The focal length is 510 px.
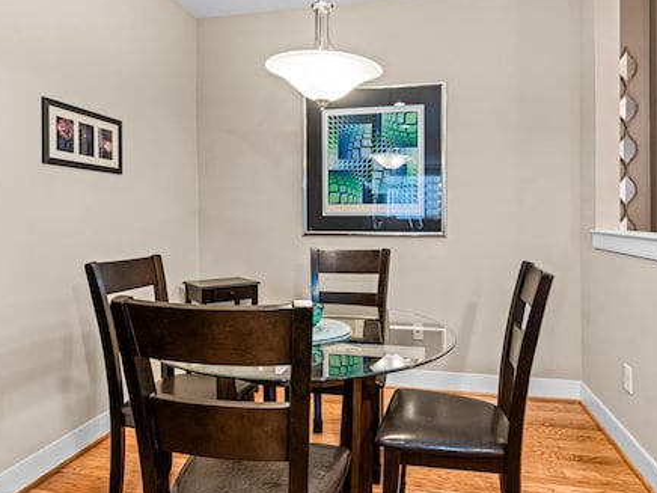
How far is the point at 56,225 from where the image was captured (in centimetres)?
233

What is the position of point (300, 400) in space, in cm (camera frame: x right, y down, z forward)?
(-6, 31, 106)

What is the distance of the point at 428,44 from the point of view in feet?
10.7

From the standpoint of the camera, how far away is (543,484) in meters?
2.23

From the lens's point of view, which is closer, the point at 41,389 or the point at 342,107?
the point at 41,389

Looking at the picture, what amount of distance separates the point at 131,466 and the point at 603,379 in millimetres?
2425

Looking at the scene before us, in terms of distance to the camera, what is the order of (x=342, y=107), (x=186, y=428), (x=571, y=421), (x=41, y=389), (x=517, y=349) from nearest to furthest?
(x=186, y=428), (x=517, y=349), (x=41, y=389), (x=571, y=421), (x=342, y=107)

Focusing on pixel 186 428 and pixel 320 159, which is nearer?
pixel 186 428

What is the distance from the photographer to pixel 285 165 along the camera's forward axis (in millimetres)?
3540

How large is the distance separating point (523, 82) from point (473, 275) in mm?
1244

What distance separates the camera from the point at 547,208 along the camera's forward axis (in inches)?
124

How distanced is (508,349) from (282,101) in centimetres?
232

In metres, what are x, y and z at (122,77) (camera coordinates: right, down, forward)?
(-1.14, -0.94, 2.78)

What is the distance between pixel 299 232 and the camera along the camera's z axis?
3.55 metres

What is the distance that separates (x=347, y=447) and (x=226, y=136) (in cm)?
250

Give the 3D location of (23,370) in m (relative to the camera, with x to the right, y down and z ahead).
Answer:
(-1.29, 0.52, 2.18)

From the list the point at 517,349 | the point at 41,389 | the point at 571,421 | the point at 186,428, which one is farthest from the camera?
the point at 571,421

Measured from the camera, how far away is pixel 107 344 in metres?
1.85

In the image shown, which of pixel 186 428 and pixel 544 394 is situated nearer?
pixel 186 428

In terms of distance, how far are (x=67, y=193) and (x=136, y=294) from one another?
2.31ft

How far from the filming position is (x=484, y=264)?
10.7 ft

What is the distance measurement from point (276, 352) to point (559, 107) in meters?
2.78

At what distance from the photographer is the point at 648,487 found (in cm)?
217
